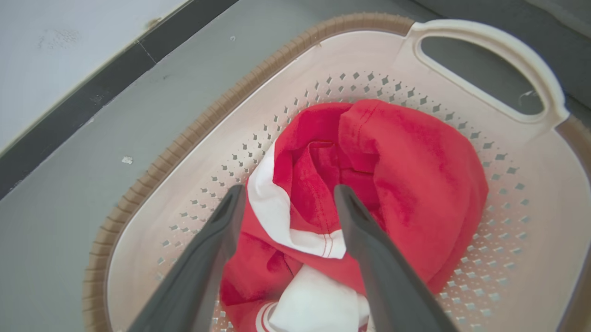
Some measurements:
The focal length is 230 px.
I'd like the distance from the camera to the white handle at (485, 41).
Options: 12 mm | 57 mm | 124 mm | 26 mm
124 mm
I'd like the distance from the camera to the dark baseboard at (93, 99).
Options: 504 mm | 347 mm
347 mm
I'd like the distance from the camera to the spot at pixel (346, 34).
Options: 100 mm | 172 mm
172 mm
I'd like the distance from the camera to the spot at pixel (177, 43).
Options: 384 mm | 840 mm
384 mm
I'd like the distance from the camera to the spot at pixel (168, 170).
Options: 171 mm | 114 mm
171 mm
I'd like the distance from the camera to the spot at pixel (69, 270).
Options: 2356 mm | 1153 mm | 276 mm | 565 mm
276 mm
